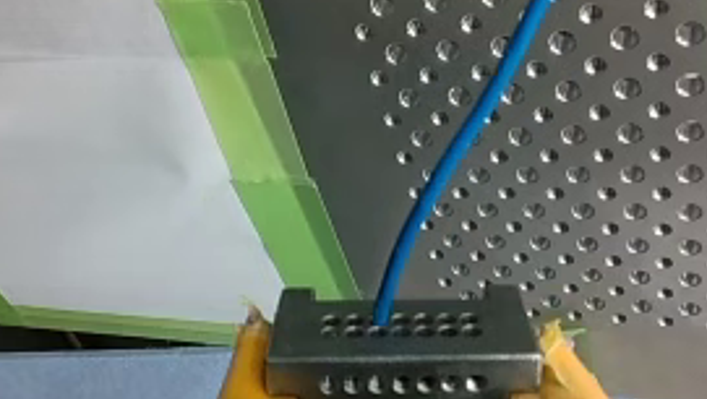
[request] Guess how far pixel (397,45) is from the lens. In cm, please. Roughly is fine.
[reply] 29
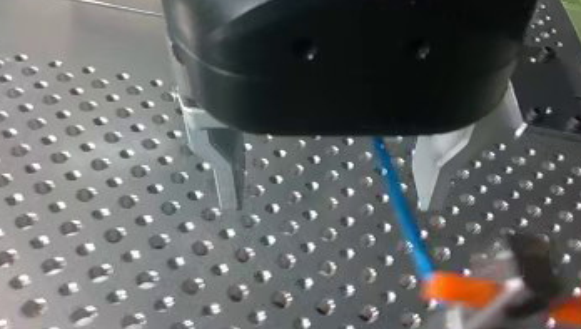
[request] Guess how far pixel (276,298) is from the lens. In cm, please. Roughly is fine.
[reply] 23
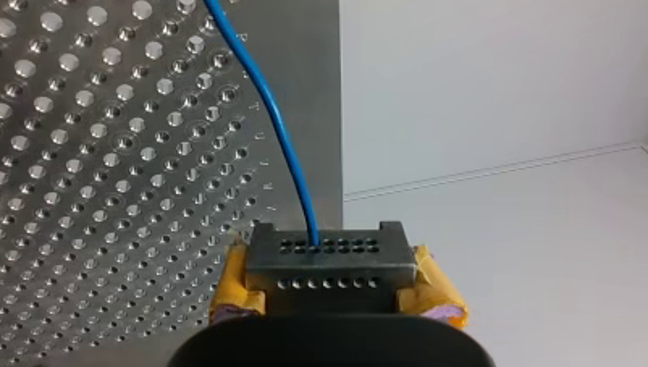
[request] Guess how far pixel (175,141) is from the lens. In cm, please. Roughly is fine.
[reply] 27
